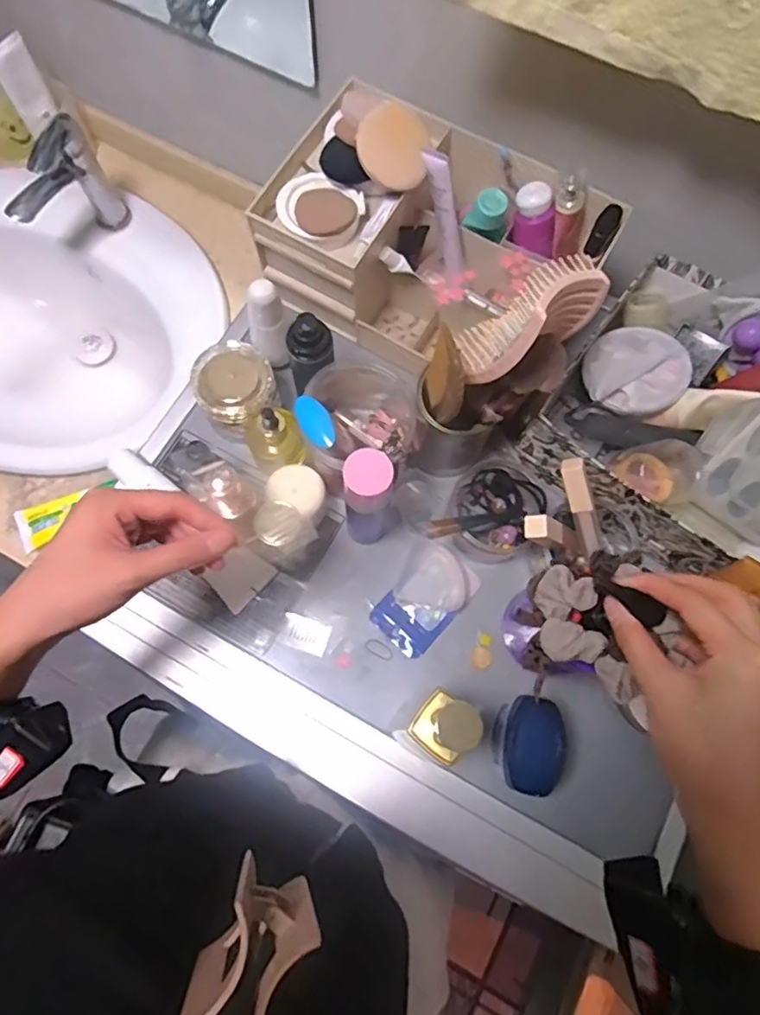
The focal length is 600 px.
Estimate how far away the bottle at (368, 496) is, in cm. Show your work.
Edges: (368, 447), (368, 544)
Real span across the line of sight ≈ 8.0 cm
Span in pixels = 544 − 447 = 97 px
Distance = focal length × real span ÷ span in pixels = 600 × 8.0 ÷ 97 = 49.5 cm
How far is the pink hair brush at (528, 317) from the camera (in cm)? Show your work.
Edges: (466, 380), (594, 265)
Real span across the line of sight ≈ 11.5 cm
Span in pixels = √((594 − 466)² + (380 − 265)²) = 172 px
Distance = focal length × real span ÷ span in pixels = 600 × 11.5 ÷ 172 = 40.1 cm
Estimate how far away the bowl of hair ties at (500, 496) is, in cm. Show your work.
Edges: (521, 465), (460, 551)
Real span across the line of sight ≈ 9.8 cm
Span in pixels = √((521 − 460)² + (551 − 465)²) = 105 px
Distance = focal length × real span ÷ span in pixels = 600 × 9.8 ÷ 105 = 56.0 cm
